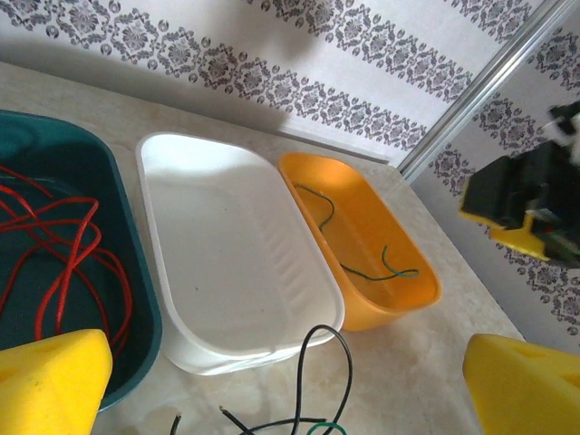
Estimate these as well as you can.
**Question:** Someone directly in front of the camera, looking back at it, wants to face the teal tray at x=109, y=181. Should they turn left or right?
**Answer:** right

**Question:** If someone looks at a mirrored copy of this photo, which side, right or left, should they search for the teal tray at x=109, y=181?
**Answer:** right

